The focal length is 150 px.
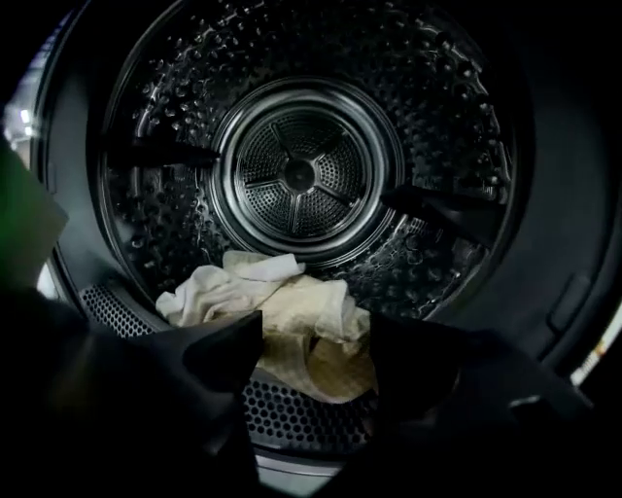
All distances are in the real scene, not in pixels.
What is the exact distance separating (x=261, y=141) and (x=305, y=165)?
15.9cm

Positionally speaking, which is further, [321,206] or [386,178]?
[321,206]

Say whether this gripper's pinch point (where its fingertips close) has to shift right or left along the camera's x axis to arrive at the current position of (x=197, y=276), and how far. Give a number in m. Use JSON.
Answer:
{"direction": "left", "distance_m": 0.105}

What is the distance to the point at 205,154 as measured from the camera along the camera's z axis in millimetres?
319

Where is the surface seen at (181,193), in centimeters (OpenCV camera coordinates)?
(-35.6, -12.8, 30.2)

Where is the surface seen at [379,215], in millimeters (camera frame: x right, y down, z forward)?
(183, -73, 393)

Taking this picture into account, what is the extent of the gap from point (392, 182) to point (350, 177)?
120mm

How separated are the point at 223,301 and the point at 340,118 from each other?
0.492 metres

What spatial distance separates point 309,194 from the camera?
43.1 centimetres

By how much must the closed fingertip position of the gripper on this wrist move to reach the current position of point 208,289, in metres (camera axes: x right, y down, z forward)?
(-0.092, -0.008, 0.010)

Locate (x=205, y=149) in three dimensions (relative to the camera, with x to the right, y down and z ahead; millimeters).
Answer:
(-311, -262, 321)

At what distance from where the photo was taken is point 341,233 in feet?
1.466

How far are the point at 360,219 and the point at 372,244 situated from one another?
0.082m

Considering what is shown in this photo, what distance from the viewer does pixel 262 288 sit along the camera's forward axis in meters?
0.130

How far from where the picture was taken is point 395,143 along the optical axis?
316 millimetres

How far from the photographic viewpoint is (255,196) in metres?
0.441

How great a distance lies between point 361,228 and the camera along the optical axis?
0.421 metres

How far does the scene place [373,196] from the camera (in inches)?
15.33

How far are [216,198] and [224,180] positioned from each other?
0.063 m

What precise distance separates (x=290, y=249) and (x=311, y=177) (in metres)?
0.232

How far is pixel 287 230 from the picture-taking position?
18.29 inches

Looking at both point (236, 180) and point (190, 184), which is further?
point (236, 180)

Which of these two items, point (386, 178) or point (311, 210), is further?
point (311, 210)

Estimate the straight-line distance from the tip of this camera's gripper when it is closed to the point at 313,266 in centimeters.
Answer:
35.2
